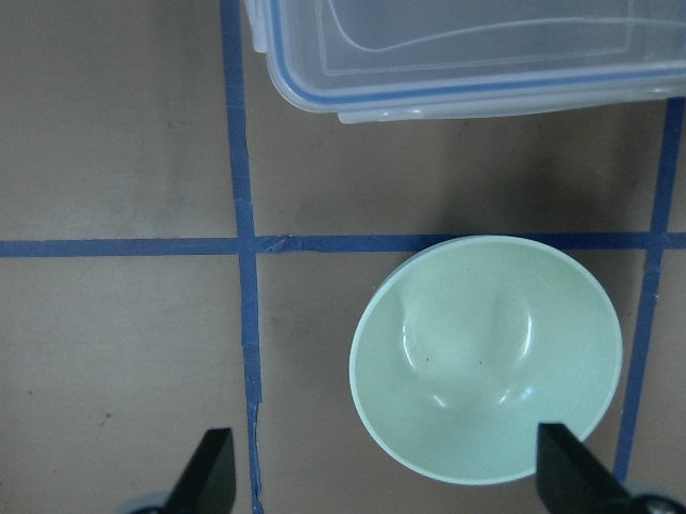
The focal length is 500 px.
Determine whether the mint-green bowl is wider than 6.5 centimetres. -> yes
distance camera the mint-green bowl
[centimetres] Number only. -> 29.8
